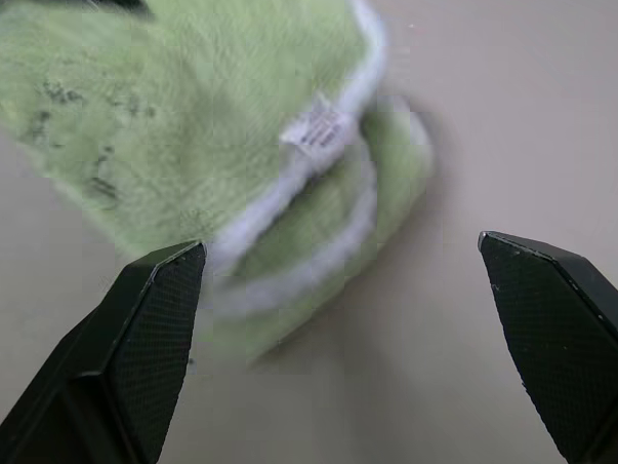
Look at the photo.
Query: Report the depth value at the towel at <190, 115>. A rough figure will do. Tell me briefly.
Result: Estimated at 4 inches.
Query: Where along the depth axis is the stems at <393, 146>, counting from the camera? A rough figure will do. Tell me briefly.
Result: I don't see any stems in this image.
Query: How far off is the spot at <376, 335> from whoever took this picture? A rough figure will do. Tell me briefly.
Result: It's roughly 6 inches from the lens.
